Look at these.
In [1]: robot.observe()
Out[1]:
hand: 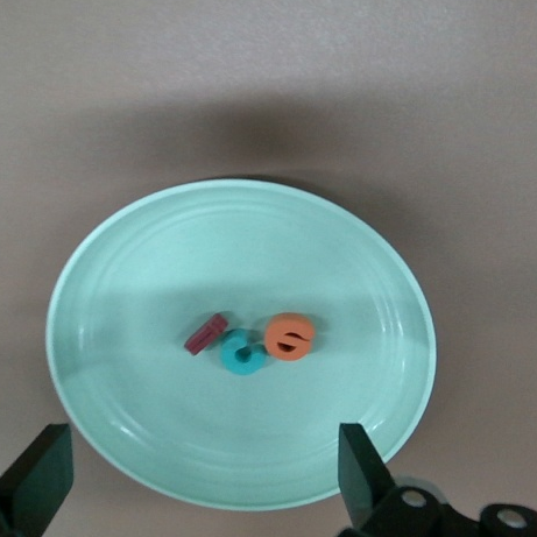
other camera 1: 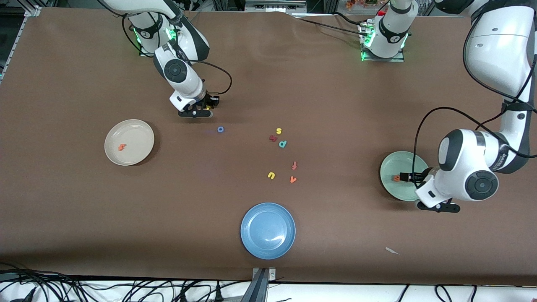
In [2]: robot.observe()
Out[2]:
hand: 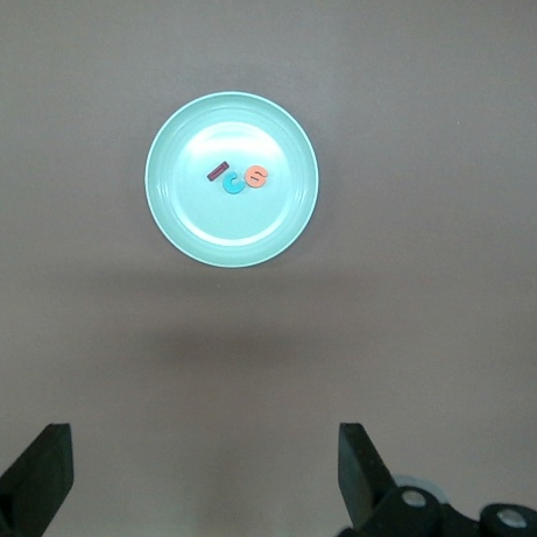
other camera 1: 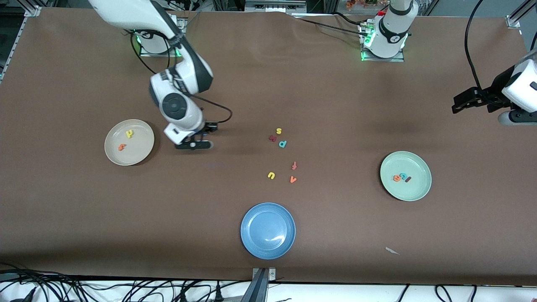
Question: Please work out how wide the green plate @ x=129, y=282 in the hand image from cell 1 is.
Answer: About 19.2 cm.

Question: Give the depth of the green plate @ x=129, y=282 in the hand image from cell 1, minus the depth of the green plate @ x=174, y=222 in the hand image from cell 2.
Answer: -29.6 cm.

